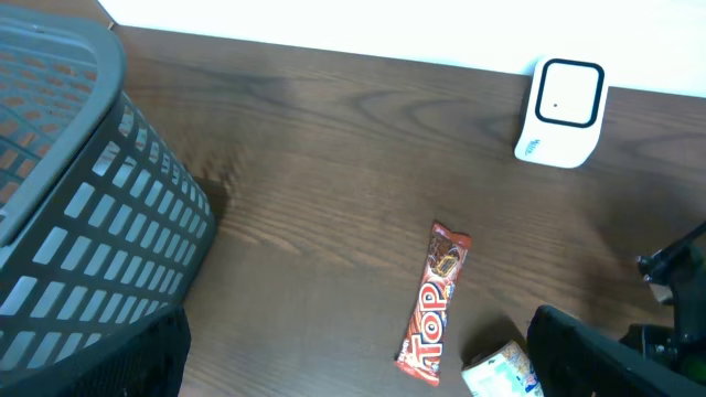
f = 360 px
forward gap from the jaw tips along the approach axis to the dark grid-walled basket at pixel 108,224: 185 millimeters
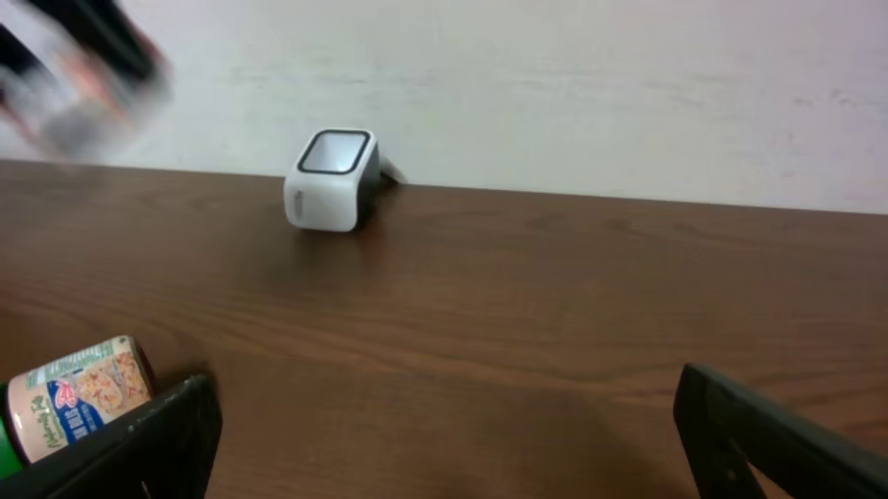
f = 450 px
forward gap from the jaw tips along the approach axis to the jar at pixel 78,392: 114 millimeters
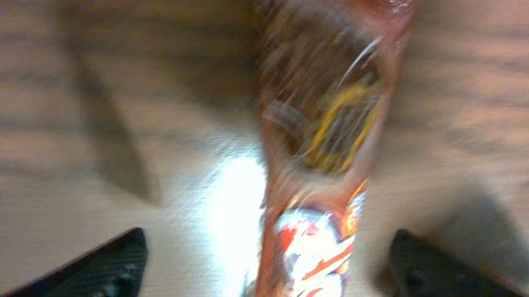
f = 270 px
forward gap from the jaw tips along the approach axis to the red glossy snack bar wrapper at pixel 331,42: 7 millimeters
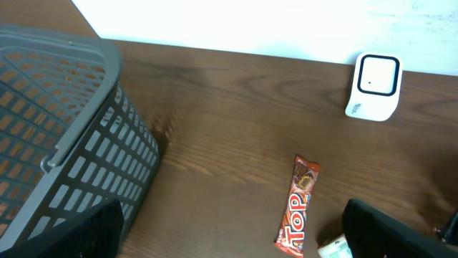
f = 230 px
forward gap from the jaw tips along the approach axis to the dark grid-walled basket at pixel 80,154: 164 millimeters
